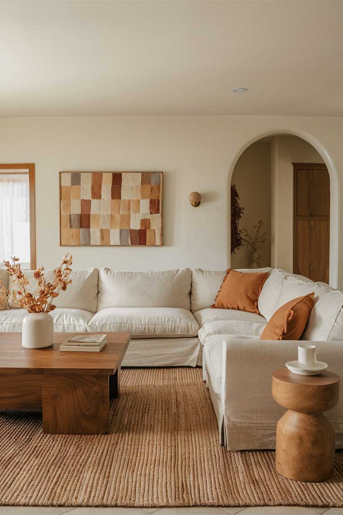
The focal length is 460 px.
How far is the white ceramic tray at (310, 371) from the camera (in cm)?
217.2
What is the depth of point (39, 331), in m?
3.02
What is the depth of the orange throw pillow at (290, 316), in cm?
262.7
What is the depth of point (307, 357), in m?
2.17
